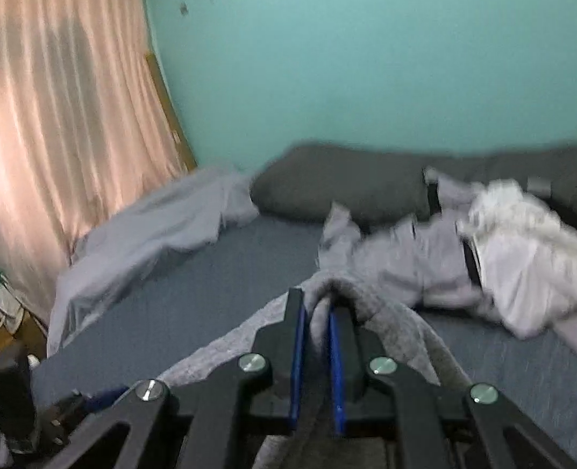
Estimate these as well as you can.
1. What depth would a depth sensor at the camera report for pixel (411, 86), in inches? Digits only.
39.9
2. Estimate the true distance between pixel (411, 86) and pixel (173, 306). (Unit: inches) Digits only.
42.1
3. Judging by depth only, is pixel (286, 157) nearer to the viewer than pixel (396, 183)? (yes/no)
no
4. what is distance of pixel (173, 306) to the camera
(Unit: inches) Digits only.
37.3
